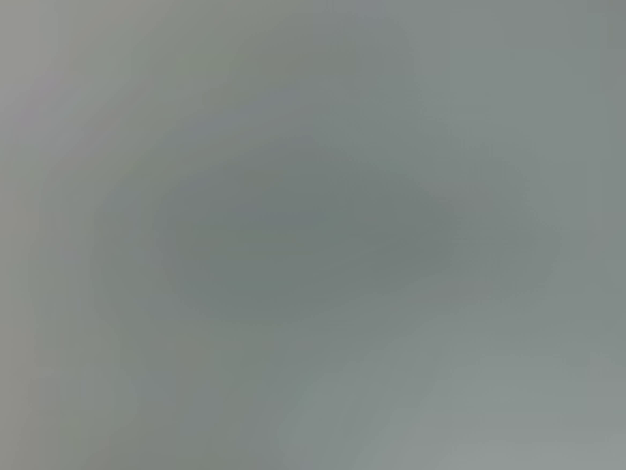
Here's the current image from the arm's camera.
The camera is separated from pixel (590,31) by 0.513 metres.
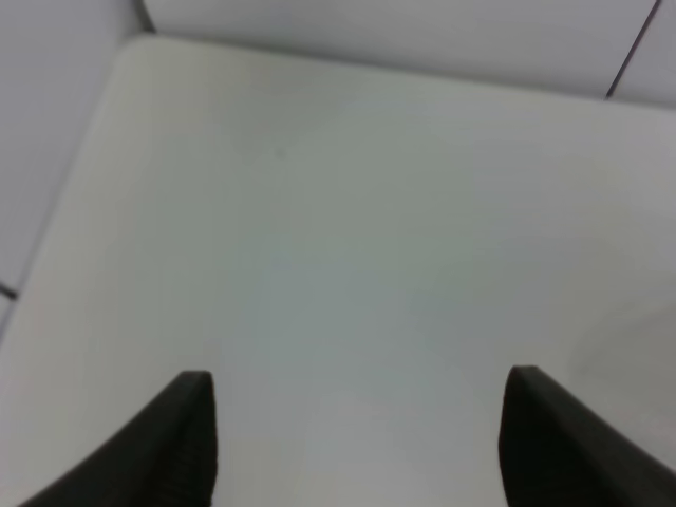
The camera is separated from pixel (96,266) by 0.441 metres.
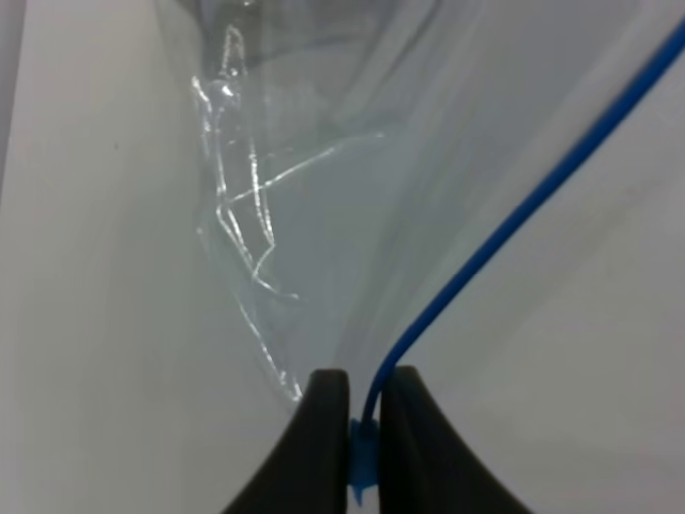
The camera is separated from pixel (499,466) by 0.170 metres.
